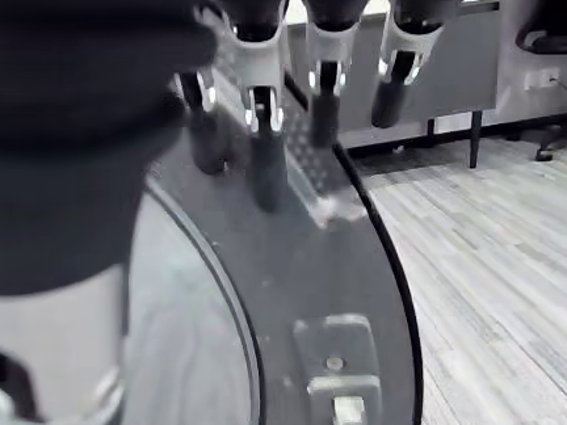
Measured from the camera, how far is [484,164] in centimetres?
149.5

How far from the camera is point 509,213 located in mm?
1097

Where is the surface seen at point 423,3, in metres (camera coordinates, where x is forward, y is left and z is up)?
(0.084, -0.029, 0.044)

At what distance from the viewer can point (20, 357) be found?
0.07 metres

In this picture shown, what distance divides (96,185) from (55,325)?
0.03 metres

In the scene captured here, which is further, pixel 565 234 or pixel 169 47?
pixel 565 234

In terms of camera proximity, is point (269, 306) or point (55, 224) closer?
point (55, 224)

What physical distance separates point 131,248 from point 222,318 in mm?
81

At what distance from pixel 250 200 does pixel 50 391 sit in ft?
0.26

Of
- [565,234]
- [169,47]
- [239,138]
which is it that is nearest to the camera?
[169,47]

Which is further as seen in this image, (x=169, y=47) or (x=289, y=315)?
(x=289, y=315)

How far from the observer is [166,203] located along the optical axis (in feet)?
0.47

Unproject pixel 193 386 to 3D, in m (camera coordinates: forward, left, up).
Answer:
(0.155, 0.033, -0.065)

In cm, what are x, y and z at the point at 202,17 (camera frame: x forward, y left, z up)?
(7.9, 1.5, 3.7)

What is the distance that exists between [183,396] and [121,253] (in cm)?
10.1

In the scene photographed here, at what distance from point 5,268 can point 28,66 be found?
0.104ft

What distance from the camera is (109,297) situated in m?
0.08

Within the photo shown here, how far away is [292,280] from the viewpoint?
14.9cm

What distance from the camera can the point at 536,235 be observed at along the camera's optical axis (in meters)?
0.98

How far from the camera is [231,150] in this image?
0.14 meters

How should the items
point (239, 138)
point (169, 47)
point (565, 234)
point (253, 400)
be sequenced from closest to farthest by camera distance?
point (169, 47), point (239, 138), point (253, 400), point (565, 234)

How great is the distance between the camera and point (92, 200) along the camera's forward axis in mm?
66

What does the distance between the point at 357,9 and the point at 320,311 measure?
10.2cm
